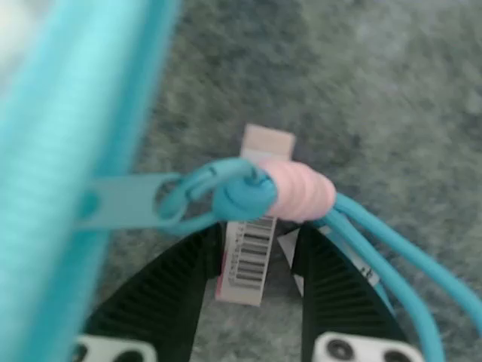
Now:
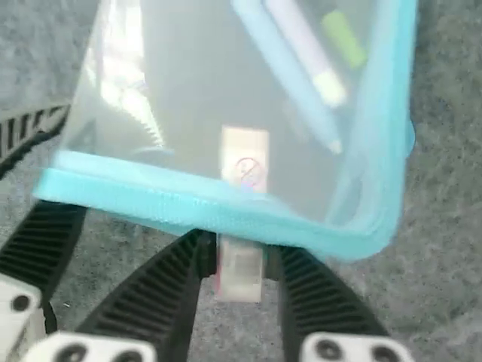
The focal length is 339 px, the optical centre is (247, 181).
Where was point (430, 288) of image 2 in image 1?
out of view
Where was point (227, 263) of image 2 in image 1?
moved
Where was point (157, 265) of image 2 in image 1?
on the gripper
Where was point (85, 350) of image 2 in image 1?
on the gripper
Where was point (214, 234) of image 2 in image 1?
moved
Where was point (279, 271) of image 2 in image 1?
on the gripper
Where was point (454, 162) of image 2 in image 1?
out of view
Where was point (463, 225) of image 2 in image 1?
out of view
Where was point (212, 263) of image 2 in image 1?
on the gripper
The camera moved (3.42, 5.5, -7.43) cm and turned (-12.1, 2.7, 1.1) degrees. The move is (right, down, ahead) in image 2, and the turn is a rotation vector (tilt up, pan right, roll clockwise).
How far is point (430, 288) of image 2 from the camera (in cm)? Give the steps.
Match in image 1: out of view, so can't triangulate
Depth ≈ 24.7 cm
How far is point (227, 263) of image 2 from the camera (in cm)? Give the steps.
Match in image 1: it moved, so can't triangulate
Depth ≈ 12.4 cm
